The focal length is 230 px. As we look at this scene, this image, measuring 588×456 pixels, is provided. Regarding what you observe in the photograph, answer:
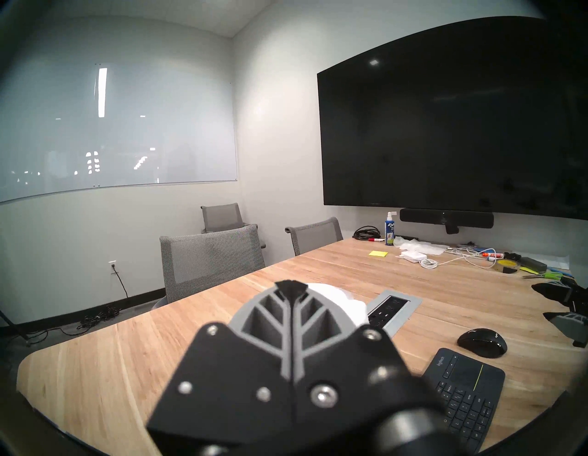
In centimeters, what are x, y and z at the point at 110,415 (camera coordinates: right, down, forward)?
(-30.5, 31.6, 26.9)

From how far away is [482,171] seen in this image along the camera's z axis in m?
0.91

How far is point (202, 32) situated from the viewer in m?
2.21

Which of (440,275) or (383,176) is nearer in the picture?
(440,275)

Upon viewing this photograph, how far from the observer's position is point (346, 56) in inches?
56.21

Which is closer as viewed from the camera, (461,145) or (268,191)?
(461,145)

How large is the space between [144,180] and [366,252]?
7.018ft

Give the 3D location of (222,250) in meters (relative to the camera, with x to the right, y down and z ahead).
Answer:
(-0.326, 0.110, 1.033)

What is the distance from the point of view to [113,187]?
1.87 meters

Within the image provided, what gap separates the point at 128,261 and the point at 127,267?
6.0cm

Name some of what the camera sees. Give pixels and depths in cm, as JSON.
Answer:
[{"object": "black mouse", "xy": [481, 342], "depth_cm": 37.3}]

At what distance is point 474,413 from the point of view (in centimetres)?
23.8

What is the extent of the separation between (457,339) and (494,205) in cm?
80.6

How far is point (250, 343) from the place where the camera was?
0.07 metres

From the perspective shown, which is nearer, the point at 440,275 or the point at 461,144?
the point at 440,275

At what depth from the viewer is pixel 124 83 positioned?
1803mm

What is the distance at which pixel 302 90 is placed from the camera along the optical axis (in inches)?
69.85

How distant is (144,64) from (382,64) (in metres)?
2.26
